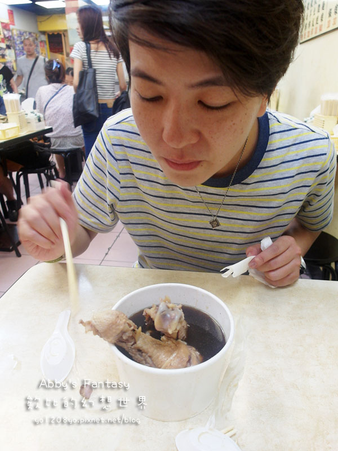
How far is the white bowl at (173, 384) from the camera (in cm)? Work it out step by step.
Endpoints: (173, 283), (173, 422)
True span ≈ 16.6 cm
Span in pixels = 422 - 283 = 139 px
Focal length ≈ 310 px
Distance from the camera = focal length × true span / span in pixels = 310 × 16.6 / 139 = 37.0 cm
